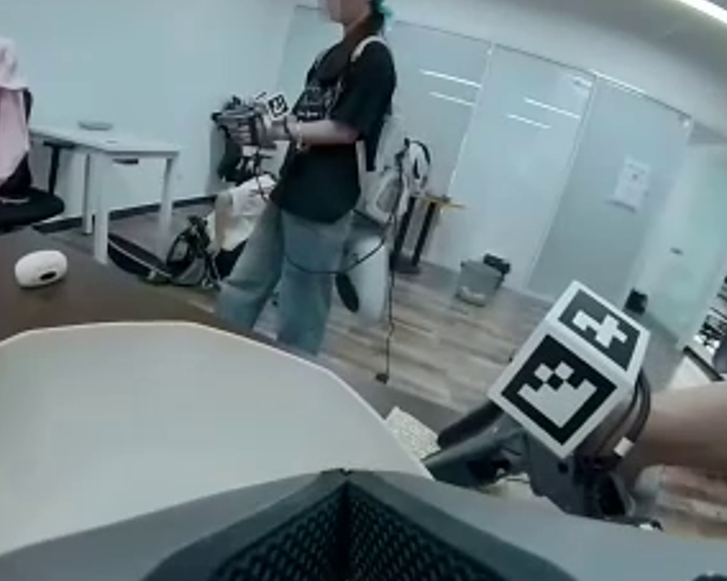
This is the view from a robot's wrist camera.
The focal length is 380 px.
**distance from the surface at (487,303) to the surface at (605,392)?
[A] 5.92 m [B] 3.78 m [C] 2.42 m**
B

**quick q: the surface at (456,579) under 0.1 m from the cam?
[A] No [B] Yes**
B

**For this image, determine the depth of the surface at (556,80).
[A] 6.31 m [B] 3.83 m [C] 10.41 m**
B

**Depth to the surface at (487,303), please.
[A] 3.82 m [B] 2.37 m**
A

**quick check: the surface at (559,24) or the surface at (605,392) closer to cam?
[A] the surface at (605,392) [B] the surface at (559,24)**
A

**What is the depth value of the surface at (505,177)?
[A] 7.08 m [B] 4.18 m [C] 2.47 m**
B

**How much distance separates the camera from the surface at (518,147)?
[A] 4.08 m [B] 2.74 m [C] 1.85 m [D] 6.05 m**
A

